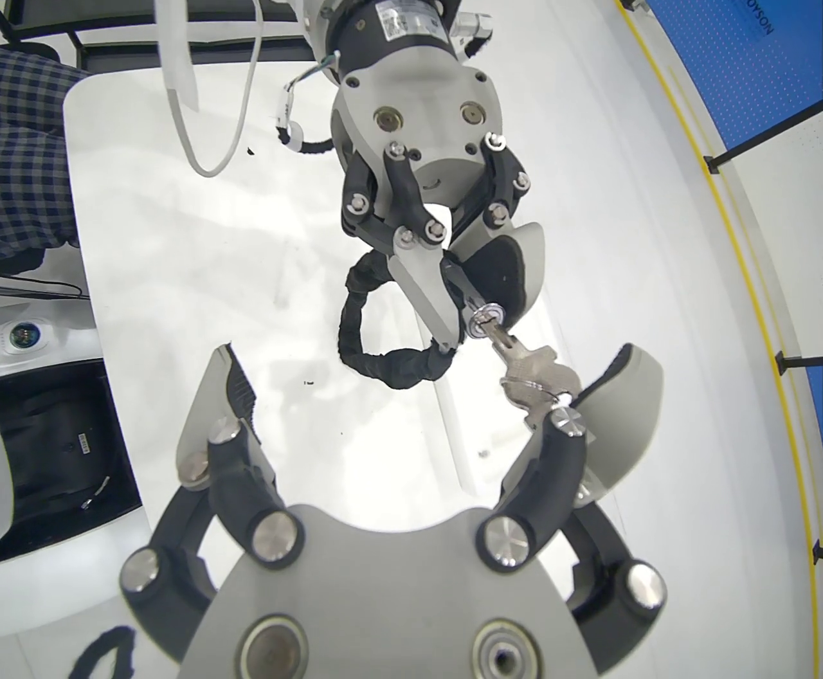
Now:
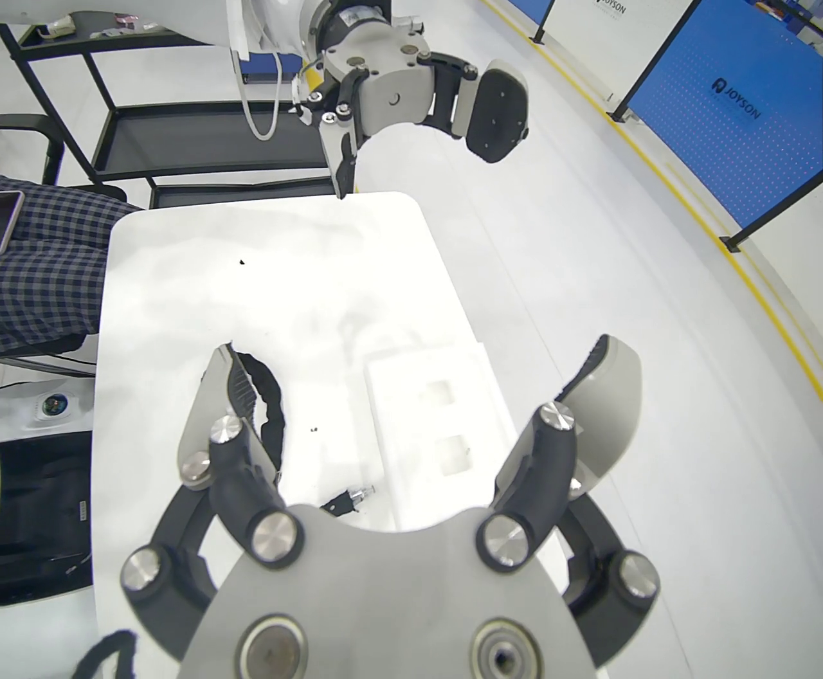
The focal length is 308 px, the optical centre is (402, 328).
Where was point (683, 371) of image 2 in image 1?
[651, 288]
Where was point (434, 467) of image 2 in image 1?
[488, 387]
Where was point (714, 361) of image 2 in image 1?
[677, 280]
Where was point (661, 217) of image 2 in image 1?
[656, 128]
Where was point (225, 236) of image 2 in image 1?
[220, 114]
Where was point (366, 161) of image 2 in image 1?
hidden
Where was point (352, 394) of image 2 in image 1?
[400, 316]
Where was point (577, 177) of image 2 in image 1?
[581, 69]
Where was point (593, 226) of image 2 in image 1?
[592, 130]
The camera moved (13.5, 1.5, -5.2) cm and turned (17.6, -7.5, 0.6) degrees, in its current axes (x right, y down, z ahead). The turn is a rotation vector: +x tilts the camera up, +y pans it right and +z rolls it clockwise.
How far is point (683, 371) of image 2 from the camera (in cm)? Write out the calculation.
Same point in image 1: (651, 288)
Lens distortion: too large to triangulate
Depth by eye ~ 144.2 cm
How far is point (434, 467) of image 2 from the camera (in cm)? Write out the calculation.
Same point in image 1: (488, 387)
Lens distortion: small
Without the rotation = (488, 387) rotated by (-17.6, 7.5, -0.6) degrees = (549, 500)
Shift in x = 549 - 434 = 115 px
Pixels from centre = 549 - 402 = 147 px
Depth = (focal length * move right - pixels from centre * move ahead) / shift = (308 * 13.5 - 147 * (-5.2)) / 115 = (4158 - (-764.4)) / 115 = 4922.4 / 115 = 42.8 cm
